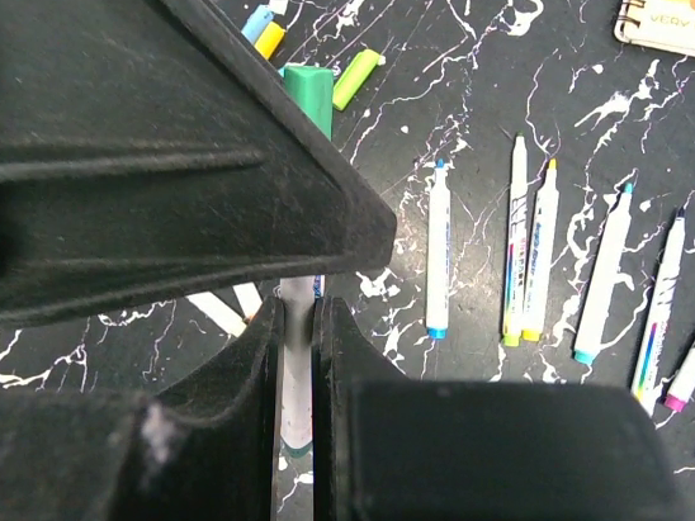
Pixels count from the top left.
Prompt: I'm checking: the point at (538,57) further than 100 millimetres from the camera? (Y/N)
Response: Y

Prompt: From this vantage point, how far off is the point at (339,193)? No need to be exact. Spell it out.
Response: ninety-five millimetres

Prompt: What depth does the camera see the point at (34,280) at? No need to be exact. Spell it out.
Response: eighty millimetres

